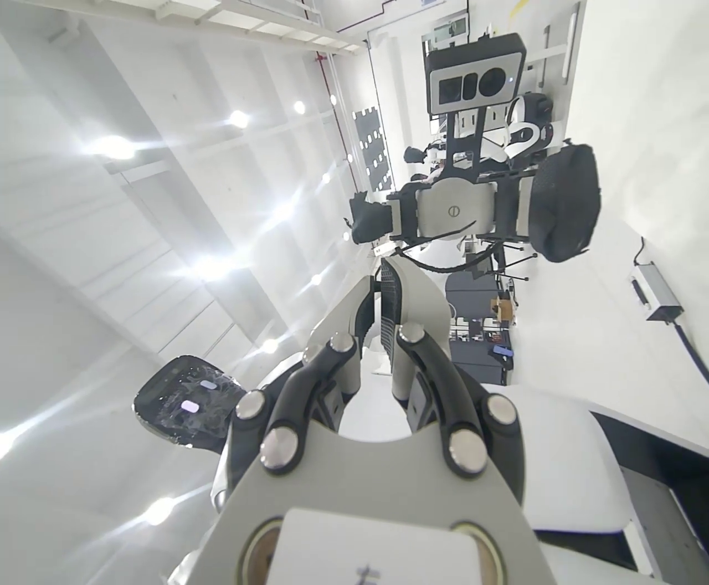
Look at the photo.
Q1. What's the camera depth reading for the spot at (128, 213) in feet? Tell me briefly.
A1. 11.2 feet, roughly.

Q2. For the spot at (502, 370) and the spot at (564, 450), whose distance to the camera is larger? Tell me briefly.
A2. Farther: the spot at (502, 370)

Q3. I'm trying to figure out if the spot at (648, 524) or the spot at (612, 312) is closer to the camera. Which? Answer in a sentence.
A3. The spot at (648, 524) is closer to the camera.

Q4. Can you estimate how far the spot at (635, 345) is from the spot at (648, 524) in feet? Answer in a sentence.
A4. The distance is about 4.6 feet.

